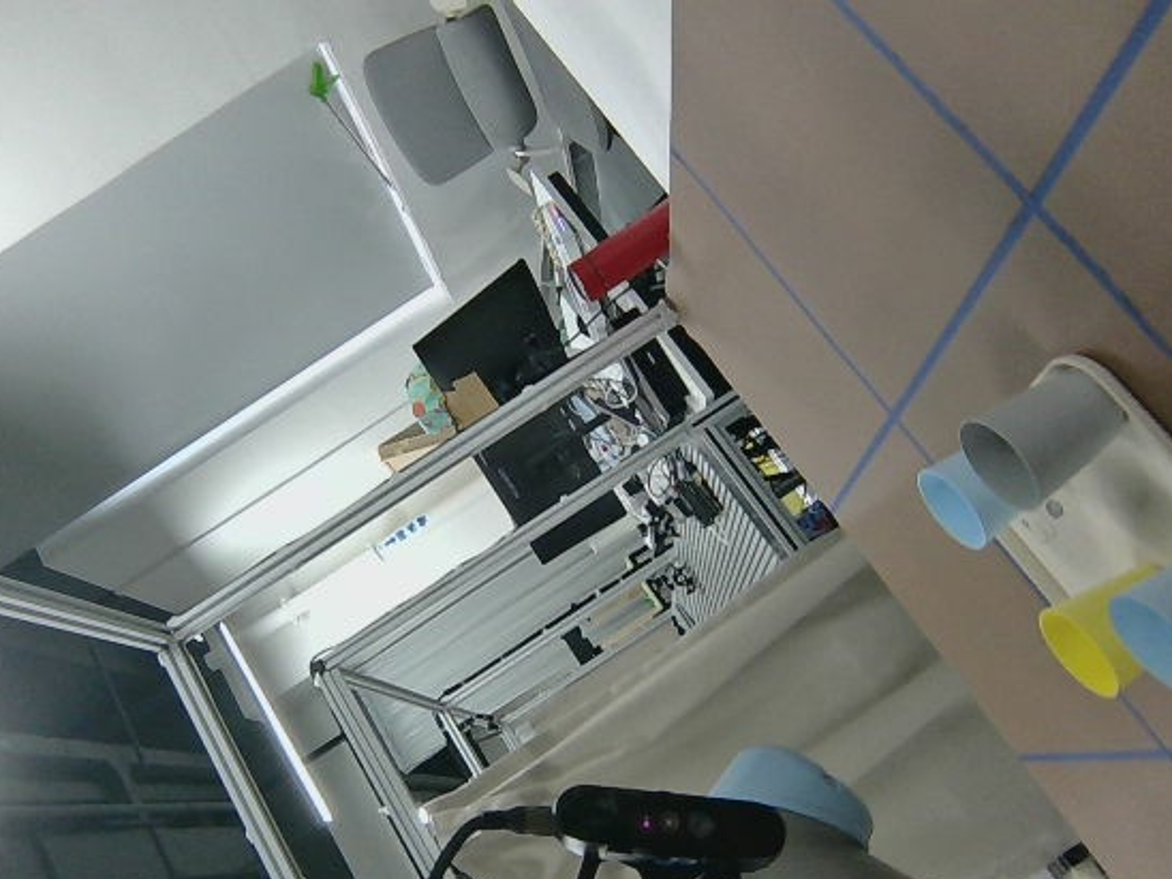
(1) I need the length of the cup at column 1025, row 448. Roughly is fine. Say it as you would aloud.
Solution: Ten centimetres.
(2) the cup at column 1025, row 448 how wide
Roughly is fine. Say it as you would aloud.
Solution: Six centimetres.
